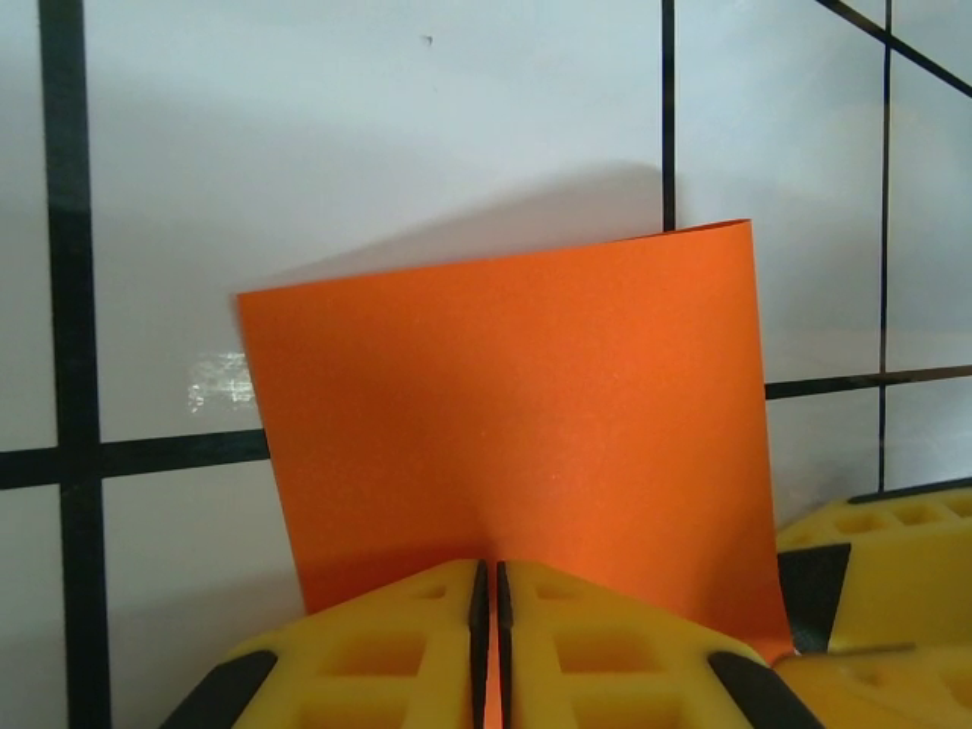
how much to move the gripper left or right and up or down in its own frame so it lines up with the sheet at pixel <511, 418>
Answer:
right 3 mm; up 23 mm
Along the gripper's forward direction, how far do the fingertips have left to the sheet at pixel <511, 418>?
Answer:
13 mm
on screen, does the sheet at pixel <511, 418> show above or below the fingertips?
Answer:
above
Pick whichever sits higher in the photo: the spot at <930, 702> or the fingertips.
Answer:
the fingertips
